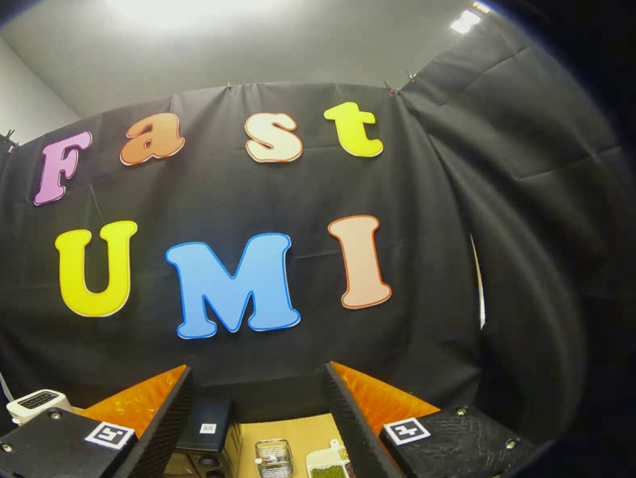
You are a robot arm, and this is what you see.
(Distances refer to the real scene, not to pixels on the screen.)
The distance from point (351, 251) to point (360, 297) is 15cm.
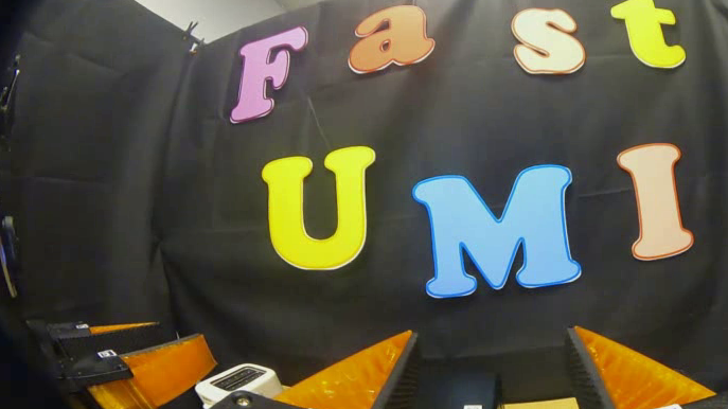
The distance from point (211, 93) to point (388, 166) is 71cm.
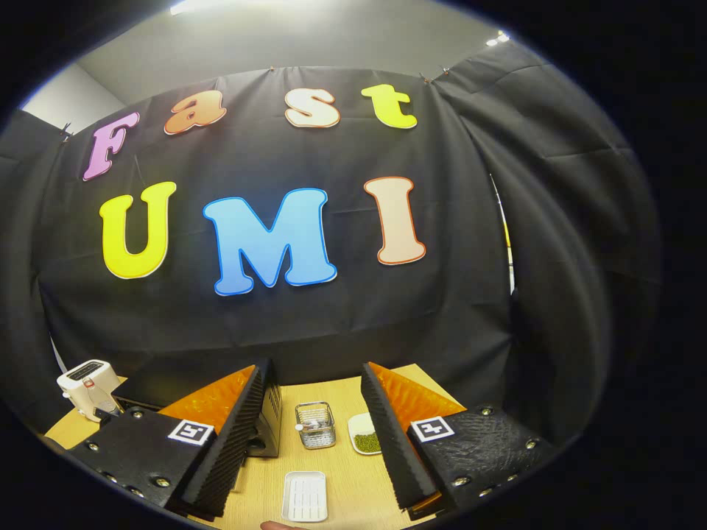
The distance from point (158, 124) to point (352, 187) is 75cm.
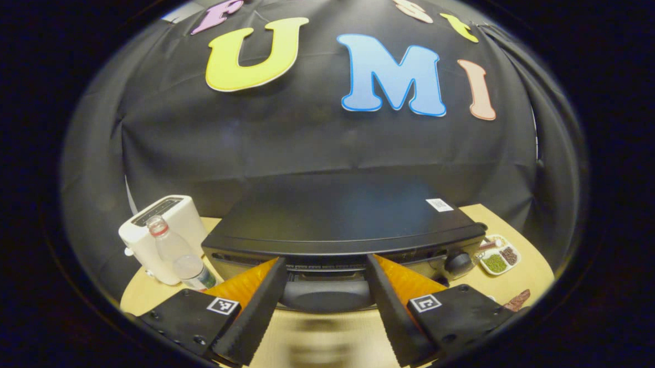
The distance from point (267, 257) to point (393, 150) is 46cm.
